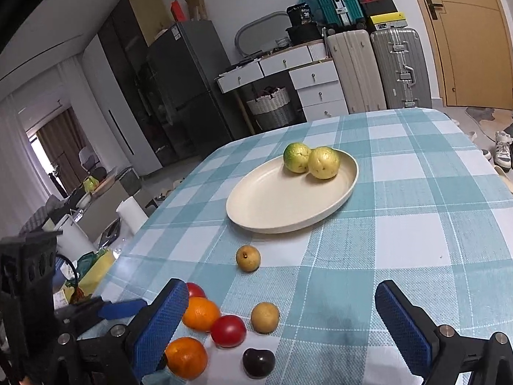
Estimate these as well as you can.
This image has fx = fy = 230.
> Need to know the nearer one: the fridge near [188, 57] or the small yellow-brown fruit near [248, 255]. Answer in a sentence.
Depth-wise, of the fridge near [188, 57] and the small yellow-brown fruit near [248, 255], the nearer is the small yellow-brown fruit.
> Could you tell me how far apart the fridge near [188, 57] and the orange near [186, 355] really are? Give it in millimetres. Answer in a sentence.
The orange near [186, 355] lies at a distance from the fridge near [188, 57] of about 2224 mm.
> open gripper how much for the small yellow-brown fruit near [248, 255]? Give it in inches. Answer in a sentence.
The small yellow-brown fruit near [248, 255] has a width of 1.1 in.
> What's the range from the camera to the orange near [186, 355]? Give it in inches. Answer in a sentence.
In camera coordinates, the orange near [186, 355] has a depth of 6.4 in.
